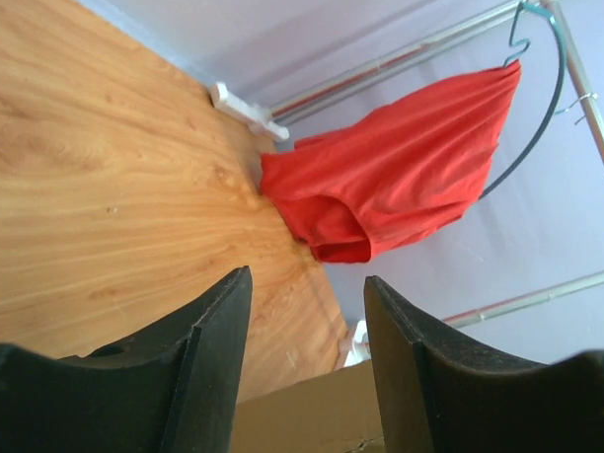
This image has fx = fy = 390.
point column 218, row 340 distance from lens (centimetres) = 10
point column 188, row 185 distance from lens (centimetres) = 41
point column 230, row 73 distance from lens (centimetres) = 62
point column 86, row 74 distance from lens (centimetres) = 32
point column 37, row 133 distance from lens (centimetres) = 25
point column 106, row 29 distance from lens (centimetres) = 38
